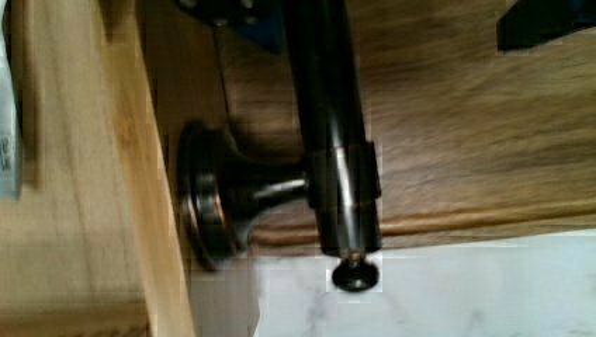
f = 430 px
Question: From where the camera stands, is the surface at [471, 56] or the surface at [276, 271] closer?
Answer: The surface at [471, 56], by the look of it.

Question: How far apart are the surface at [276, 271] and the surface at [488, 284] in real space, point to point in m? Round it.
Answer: My estimate is 0.11 m.

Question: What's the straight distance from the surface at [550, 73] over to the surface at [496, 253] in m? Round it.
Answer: It comes to 0.09 m.

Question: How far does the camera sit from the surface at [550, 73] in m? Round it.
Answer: It's about 0.20 m away.

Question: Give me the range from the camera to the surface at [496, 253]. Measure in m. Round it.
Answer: About 0.23 m.

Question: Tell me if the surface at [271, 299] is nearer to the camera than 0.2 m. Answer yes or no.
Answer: no

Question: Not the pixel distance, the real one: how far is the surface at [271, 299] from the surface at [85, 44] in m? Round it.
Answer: roughly 0.16 m

